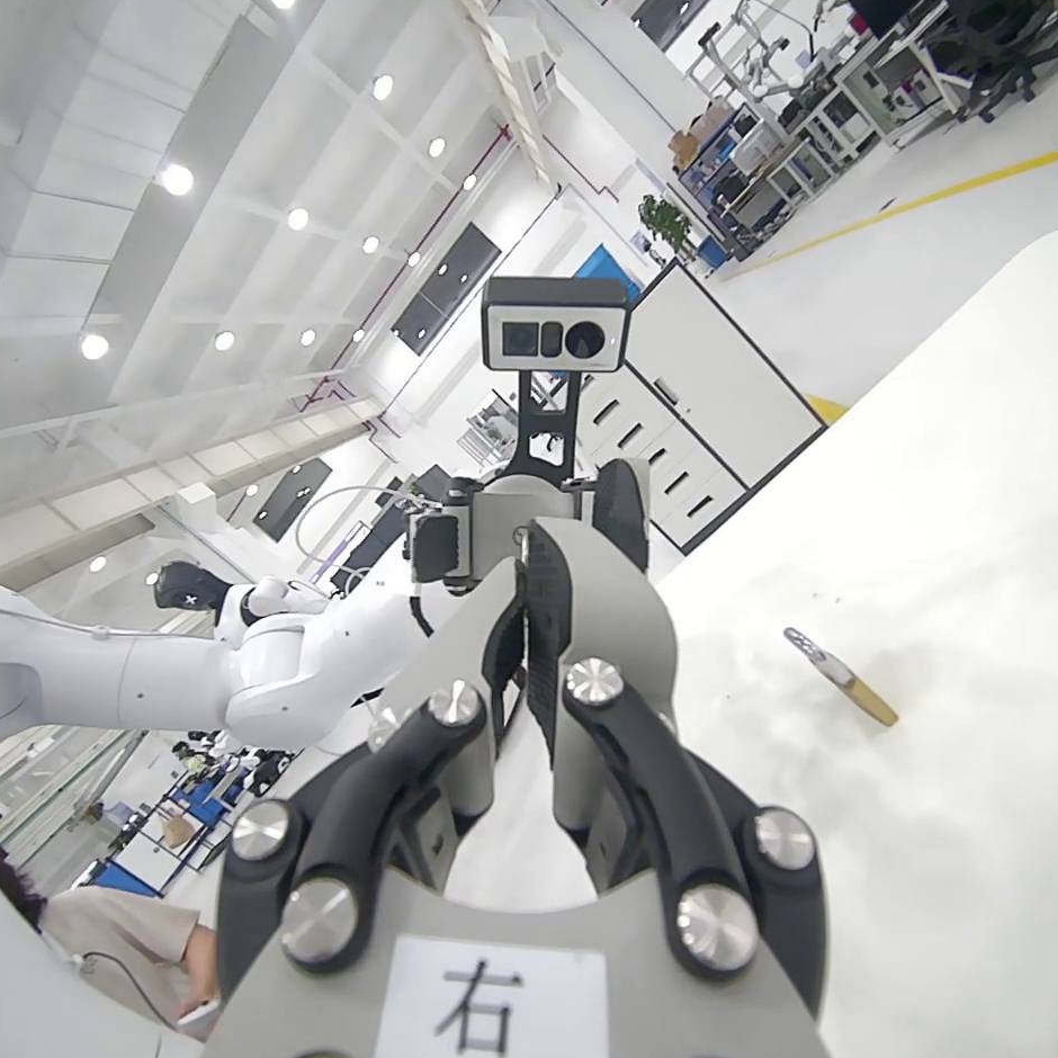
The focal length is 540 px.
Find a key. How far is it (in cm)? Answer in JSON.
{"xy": [843, 674], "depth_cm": 27.0}
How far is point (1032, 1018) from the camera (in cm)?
14.9
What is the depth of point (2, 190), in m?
2.552
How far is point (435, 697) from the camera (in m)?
0.087
